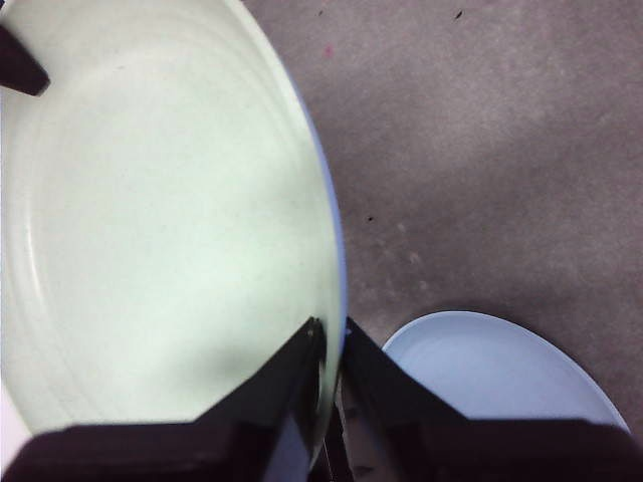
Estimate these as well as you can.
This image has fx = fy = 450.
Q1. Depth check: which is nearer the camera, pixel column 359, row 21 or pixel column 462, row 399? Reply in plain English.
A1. Going with pixel column 462, row 399.

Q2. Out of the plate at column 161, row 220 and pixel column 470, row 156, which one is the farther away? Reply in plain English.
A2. That's pixel column 470, row 156.

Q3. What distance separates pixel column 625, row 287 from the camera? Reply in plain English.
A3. Looks like 10.0 inches.

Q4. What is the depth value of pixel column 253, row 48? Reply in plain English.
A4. Around 5.2 inches.

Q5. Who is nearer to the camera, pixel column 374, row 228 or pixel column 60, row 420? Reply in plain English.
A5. Pretty sure it's pixel column 60, row 420.

